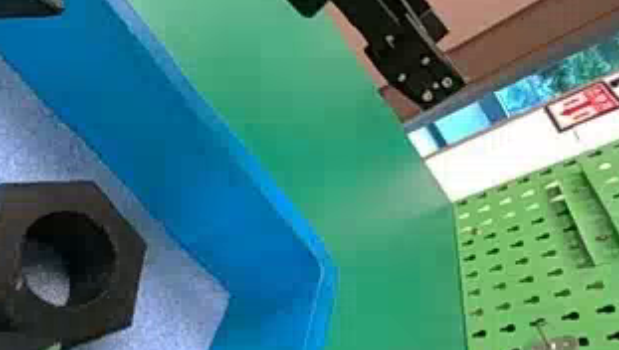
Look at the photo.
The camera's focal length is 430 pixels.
depth reading for point 188,225: 13 inches
camera-to-point 401,148 distance: 42 inches
deeper of point 106,293 and point 614,201: point 614,201
range to point 524,94: 175 inches
Euclidean distance point 401,148 to point 614,201: 17 inches
point 130,273 to point 450,126 dist: 145 inches
more remote of point 450,126 and point 130,273: point 450,126
